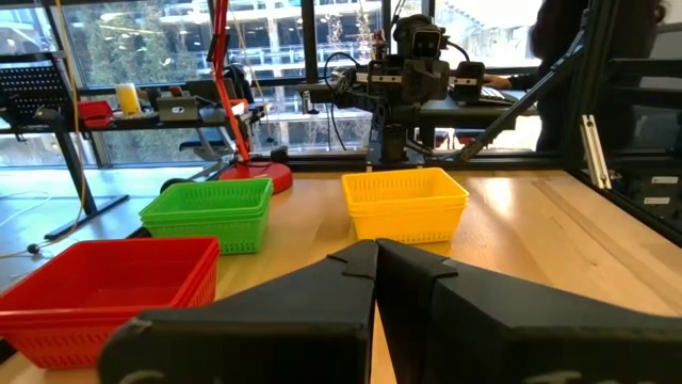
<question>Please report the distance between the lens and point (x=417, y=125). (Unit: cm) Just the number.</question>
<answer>75.2</answer>
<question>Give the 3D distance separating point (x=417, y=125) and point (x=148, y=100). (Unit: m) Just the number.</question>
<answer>2.156</answer>
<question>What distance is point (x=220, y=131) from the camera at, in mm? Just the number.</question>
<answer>2767</answer>
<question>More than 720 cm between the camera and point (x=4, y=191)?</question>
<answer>No.</answer>
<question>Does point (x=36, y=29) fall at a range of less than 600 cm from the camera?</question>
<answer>Yes.</answer>
